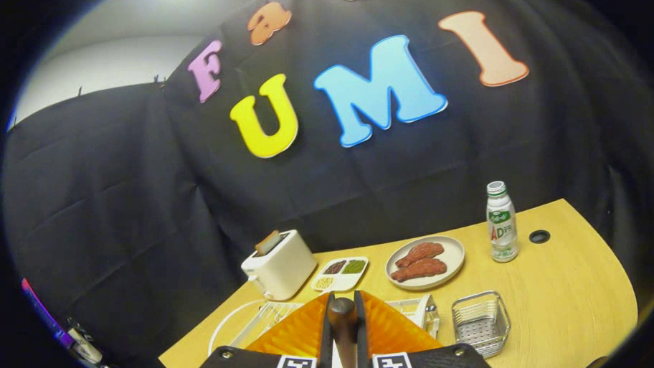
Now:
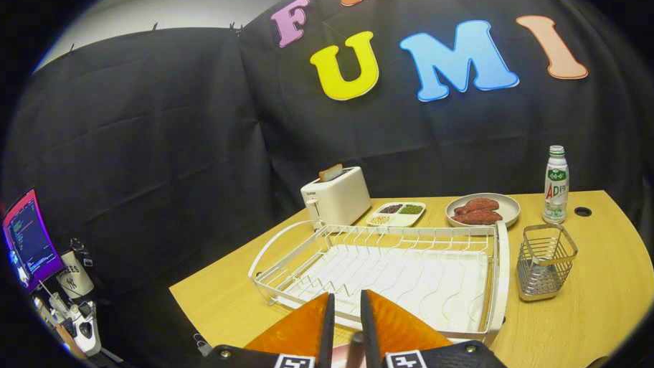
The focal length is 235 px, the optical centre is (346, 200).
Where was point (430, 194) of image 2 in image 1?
[375, 240]
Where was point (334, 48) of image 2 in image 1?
[250, 99]
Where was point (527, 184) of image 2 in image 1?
[475, 214]
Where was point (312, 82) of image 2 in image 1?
[236, 140]
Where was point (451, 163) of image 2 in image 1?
[389, 207]
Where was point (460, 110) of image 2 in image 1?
[388, 150]
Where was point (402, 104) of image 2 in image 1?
[327, 153]
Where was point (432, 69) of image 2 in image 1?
[351, 107]
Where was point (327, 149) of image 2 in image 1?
[265, 211]
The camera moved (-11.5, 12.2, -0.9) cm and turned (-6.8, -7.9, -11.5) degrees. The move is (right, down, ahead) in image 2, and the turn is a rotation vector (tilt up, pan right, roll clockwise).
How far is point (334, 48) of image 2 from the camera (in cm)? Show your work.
In image 1: (250, 99)
Lens distortion: too large to triangulate
Depth by eye ~ 78.7 cm
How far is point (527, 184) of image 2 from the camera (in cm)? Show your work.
In image 1: (475, 214)
Lens distortion: too large to triangulate
Depth by eye ~ 59.7 cm
